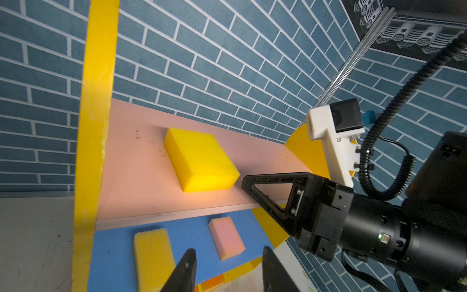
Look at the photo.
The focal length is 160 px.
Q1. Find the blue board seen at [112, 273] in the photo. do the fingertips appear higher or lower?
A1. Higher

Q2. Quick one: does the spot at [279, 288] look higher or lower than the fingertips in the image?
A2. Lower

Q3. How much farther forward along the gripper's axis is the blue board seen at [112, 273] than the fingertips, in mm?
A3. 130 millimetres

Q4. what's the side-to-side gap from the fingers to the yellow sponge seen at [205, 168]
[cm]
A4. Left 2.3 centimetres

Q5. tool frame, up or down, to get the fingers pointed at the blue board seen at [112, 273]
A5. Down

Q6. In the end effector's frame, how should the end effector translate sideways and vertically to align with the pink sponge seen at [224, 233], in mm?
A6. Left 4 millimetres, down 289 millimetres

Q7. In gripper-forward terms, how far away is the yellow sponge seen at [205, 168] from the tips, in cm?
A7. 9.6 centimetres

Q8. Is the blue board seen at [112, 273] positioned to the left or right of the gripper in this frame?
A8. Left

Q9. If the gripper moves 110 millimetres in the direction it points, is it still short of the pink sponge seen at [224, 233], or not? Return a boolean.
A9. True

